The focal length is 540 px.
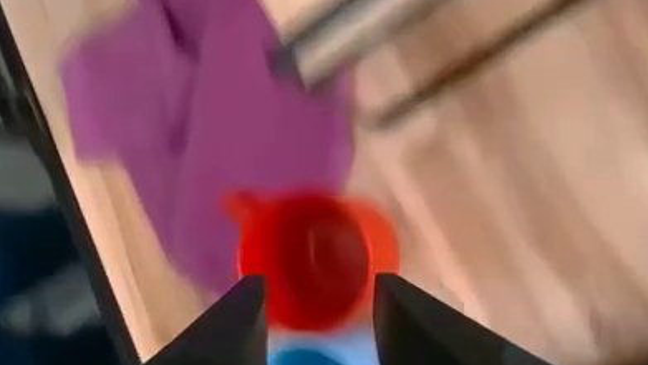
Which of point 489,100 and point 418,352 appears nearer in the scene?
point 418,352

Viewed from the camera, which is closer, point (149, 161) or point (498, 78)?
point (498, 78)

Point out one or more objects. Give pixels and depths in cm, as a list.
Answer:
- red mug (312, 256): 40.4 cm

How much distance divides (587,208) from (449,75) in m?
0.123

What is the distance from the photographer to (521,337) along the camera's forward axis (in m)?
0.357

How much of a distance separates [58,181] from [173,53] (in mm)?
175

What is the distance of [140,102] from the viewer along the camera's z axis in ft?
1.506

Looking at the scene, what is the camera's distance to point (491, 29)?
0.374m

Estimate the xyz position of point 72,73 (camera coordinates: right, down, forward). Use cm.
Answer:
(-23.2, -10.0, 47.8)

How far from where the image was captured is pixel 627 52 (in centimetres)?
34.6

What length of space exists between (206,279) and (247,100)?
0.486 ft

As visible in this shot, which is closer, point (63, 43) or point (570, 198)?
point (570, 198)

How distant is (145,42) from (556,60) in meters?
0.320

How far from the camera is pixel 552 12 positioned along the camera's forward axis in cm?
36.2

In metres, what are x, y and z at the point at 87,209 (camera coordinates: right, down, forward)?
(-0.222, 0.025, 0.483)

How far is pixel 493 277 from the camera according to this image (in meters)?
0.365

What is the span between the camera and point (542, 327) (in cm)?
35.4

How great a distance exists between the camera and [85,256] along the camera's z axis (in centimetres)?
47.9
